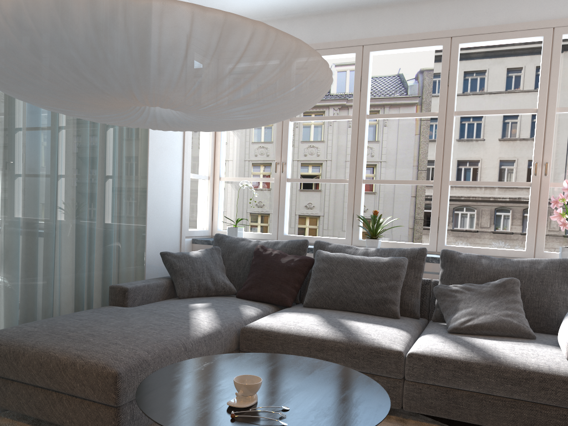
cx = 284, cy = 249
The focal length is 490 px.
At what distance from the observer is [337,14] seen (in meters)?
4.09

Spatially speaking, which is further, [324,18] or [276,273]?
[324,18]

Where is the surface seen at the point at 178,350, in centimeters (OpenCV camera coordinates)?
(-51, 48, 236)

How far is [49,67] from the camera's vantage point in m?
1.53

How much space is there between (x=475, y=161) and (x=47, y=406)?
5807 cm

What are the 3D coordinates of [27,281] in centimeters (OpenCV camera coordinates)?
(-151, 19, 288)

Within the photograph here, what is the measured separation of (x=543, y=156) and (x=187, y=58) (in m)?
2.99

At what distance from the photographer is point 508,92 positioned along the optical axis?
52.4 m

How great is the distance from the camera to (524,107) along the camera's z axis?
51626mm

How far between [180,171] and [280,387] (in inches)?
113

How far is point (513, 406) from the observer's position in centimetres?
229

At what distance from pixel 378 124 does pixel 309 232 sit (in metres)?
15.7

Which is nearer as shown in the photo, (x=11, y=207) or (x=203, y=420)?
(x=203, y=420)

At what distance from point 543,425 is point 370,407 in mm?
1182

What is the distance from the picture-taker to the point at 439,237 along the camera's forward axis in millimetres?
3850

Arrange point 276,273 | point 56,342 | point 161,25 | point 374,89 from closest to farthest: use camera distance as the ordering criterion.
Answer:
point 161,25 < point 56,342 < point 276,273 < point 374,89

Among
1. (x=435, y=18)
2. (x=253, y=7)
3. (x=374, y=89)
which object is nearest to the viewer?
(x=435, y=18)

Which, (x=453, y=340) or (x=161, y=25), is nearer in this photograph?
(x=161, y=25)

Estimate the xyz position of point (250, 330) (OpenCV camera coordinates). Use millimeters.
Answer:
(-191, 466, 2841)

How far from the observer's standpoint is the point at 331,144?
6184 centimetres

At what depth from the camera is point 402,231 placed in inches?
2286

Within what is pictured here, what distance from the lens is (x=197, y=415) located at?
56.4 inches

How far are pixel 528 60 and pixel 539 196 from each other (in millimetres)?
56391
